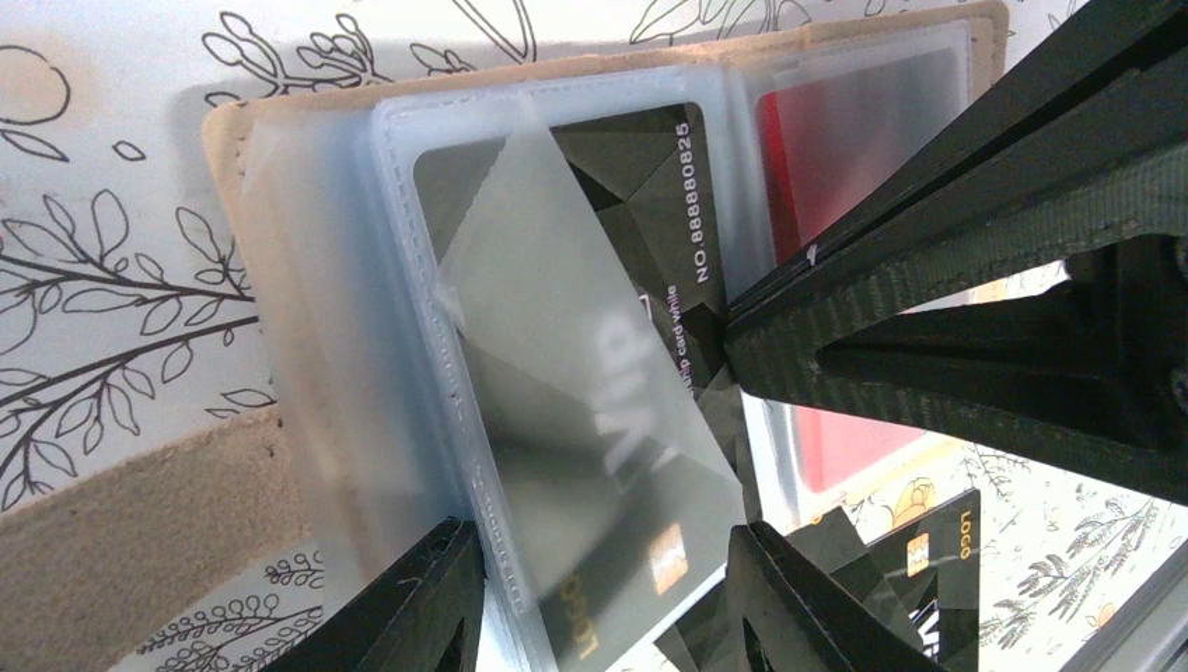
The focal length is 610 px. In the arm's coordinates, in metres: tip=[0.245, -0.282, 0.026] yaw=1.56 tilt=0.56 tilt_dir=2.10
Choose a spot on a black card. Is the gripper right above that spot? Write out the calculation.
Black card: pixel (926, 556)
Where the gripper would land: (591, 537)
Error right in the picture ≈ 0.109 m
Error up in the picture ≈ -0.040 m
Picture right, in the arm's axes = (cos(yaw), sin(yaw)) = (cos(1.56), sin(1.56)) = (0.011, 1.000)
Picture up, in the arm's axes = (-sin(yaw), cos(yaw)) = (-1.000, 0.011)
Move = error right × picture right + error up × picture up = 0.109 × (0.011, 1.000) + (-0.040) × (-1.000, 0.011) = (0.041, 0.109) m
New position = tip + move = (0.245, -0.282) + (0.041, 0.109) = (0.286, -0.173) m
Length of the move = √(0.041² + 0.109²) = 0.116 m
Lined up (within 0.02 m)? 0.116 ≥ 0.02, so no
